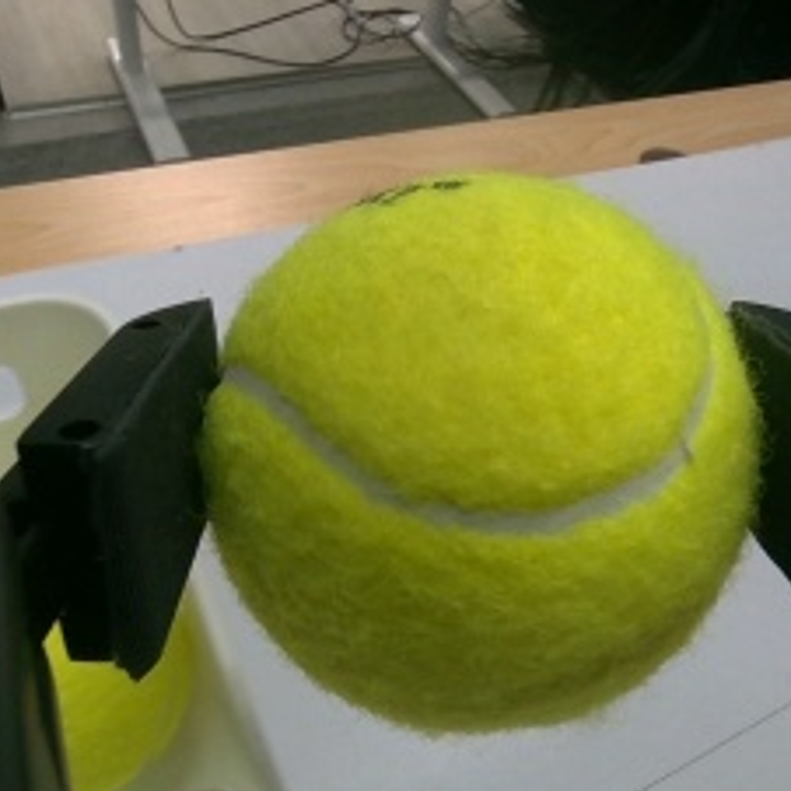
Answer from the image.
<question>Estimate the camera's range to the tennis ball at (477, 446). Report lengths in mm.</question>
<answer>It's about 62 mm away.</answer>
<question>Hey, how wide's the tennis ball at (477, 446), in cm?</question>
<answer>I'd put it at 5.4 cm.</answer>
